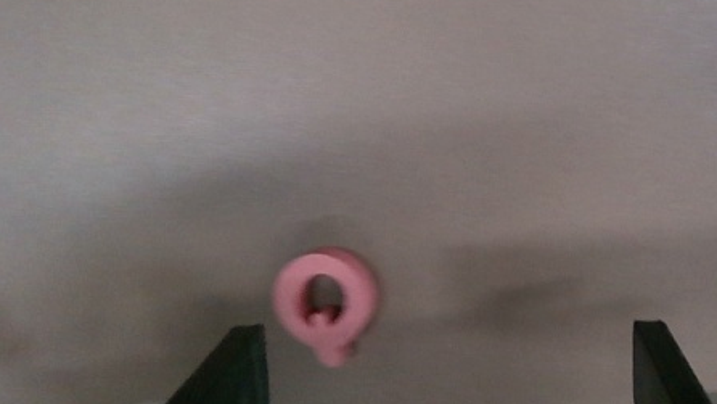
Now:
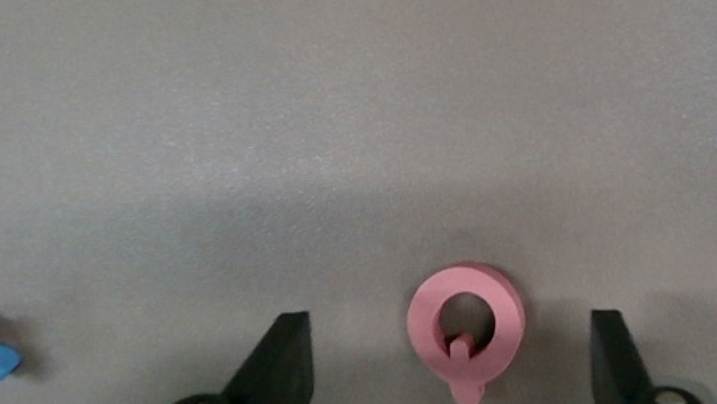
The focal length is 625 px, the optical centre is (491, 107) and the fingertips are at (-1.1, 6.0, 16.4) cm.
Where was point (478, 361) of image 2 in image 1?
[337, 327]
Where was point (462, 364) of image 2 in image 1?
[323, 332]
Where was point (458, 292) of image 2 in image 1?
[311, 274]
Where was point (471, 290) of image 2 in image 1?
[322, 271]
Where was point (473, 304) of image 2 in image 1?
[329, 281]
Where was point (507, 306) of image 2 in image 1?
[352, 281]
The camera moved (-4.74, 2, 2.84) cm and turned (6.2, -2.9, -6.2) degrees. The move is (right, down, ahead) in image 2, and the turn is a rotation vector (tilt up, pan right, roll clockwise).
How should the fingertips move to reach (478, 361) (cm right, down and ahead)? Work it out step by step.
Match in image 1: (337, 327)
Lens distortion: small
Without the rotation = (337, 327) rotated by (-6.2, 2.9, 6.2) degrees = (337, 386)
Shift in x = 337 - 478 = -141 px
Pixels from centre = 337 - 491 = -154 px
Depth = (focal length * move right - pixels from centre * move ahead) / shift = (625 * (-4.74) - (-154) * 2.84) / (-141) = (-2962.5 - (-437.36)) / (-141) = -2525.14 / (-141) = 17.9 cm
Right of the camera = (x - centre x) * depth / focal length = (478 - 491) * 17.9 / 625 = -0.4 cm
Down from the camera = (y - centre y) * depth / focal length = (361 - 107) * 17.9 / 625 = 7.3 cm
Offset = (right, down, depth) - fingertips = (-0.4, 7.3, 17.9) - (-1.1, 6.0, 16.4) = (0.7, 1.3, 1.5) cm
Would the fingertips close on that exact spot? maybe
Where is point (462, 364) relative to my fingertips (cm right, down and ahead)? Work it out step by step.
Match in image 1: (323, 332)
Lens distortion: small
Without the rotation = (323, 332) rotated by (-6.2, 2.9, 6.2) degrees = (322, 389)
Shift in x = 322 - 462 = -140 px
Pixels from centre = 322 - 491 = -169 px
Depth = (focal length * move right - pixels from centre * move ahead) / shift = (625 * (-4.74) - (-169) * 2.84) / (-140) = (-2962.5 - (-479.96)) / (-140) = -2482.54 / (-140) = 17.7 cm
Right of the camera = (x - centre x) * depth / focal length = (462 - 491) * 17.7 / 625 = -0.8 cm
Down from the camera = (y - centre y) * depth / focal length = (364 - 107) * 17.7 / 625 = 7.3 cm
Offset = (right, down, depth) - fingertips = (-0.8, 7.3, 17.7) - (-1.1, 6.0, 16.4) = (0.3, 1.3, 1.3) cm
Would the fingertips close on that exact spot? maybe
